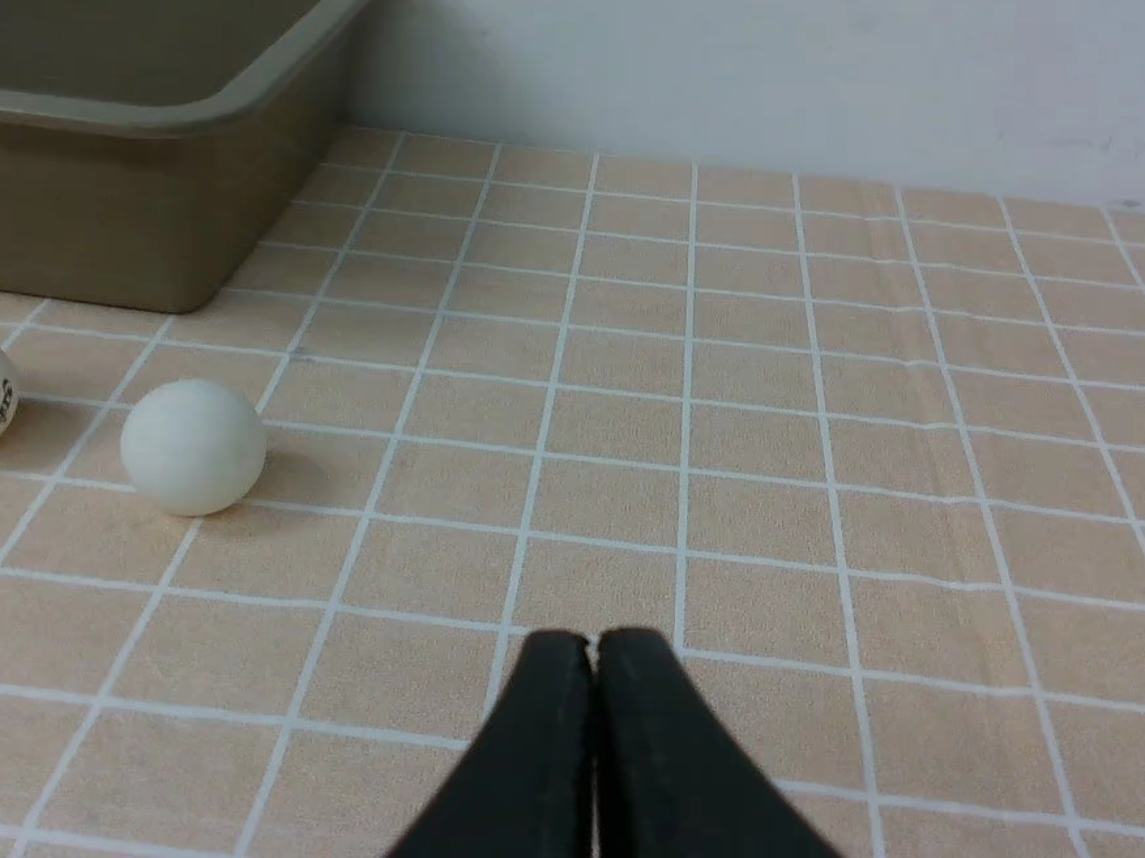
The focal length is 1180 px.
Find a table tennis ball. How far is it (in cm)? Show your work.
Position in the image: (195, 435)
Edges: (130, 478), (258, 414)
Size in pixels = sqrt((258 - 130)**2 + (478 - 414)**2) = 143 px
Real size ~ 3.9 cm
Depth = focal length * real size / size in pixels = 1180 * 3.9 / 143 = 32.2 cm
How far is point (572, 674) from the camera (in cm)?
10.2
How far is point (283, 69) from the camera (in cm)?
39.9
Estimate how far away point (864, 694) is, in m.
0.313
